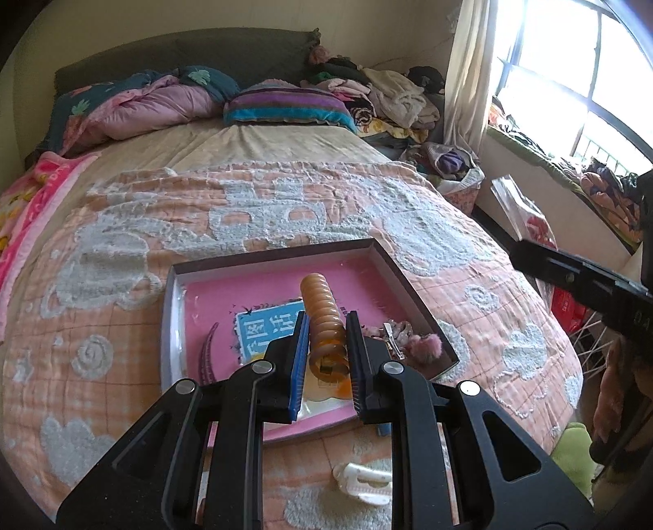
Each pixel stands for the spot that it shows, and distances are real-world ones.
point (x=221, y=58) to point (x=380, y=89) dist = 1.14 m
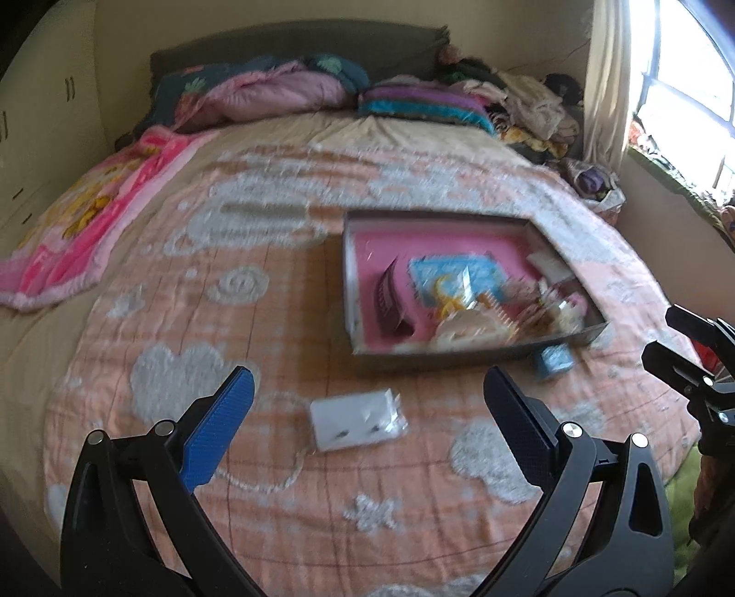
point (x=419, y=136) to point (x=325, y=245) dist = 0.69 m
